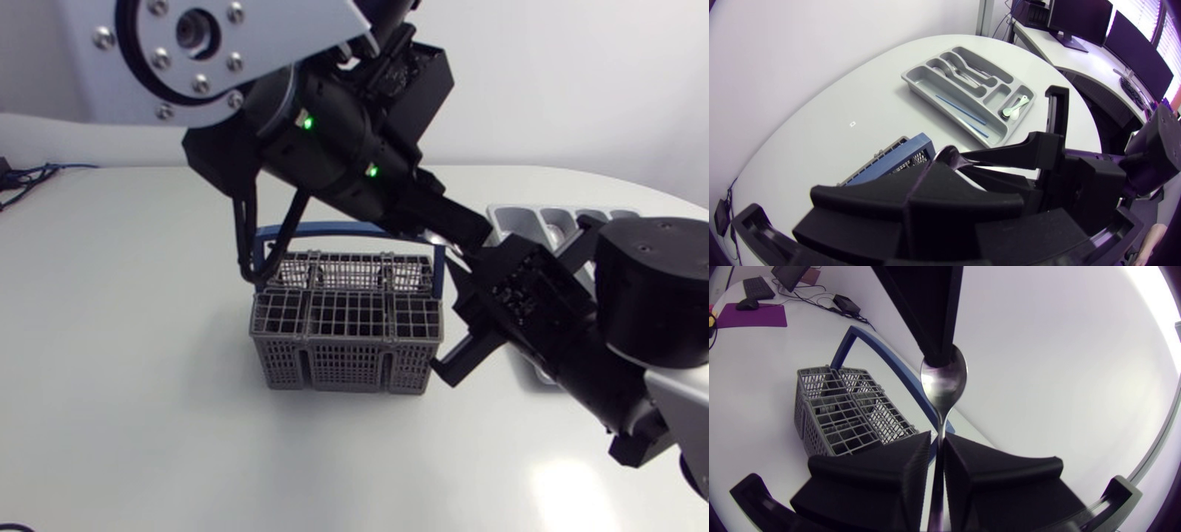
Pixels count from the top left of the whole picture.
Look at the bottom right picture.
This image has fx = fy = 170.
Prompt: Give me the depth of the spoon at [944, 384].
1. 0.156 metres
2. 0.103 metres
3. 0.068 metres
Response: 2

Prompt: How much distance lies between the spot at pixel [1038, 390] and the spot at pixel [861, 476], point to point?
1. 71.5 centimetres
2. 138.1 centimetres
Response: 1

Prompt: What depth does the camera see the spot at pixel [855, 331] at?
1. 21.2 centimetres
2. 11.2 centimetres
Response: 1

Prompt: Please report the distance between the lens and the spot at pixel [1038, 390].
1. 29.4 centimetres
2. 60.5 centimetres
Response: 2

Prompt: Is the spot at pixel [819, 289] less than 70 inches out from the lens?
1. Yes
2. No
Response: 1

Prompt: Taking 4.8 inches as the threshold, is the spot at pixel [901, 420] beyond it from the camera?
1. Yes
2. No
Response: 1

